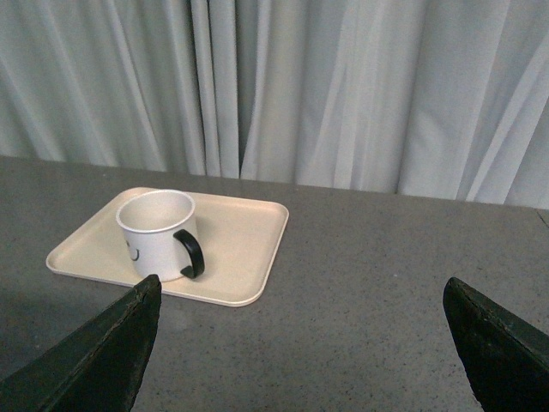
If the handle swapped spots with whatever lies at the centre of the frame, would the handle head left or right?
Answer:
right
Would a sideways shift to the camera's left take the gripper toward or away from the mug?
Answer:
toward
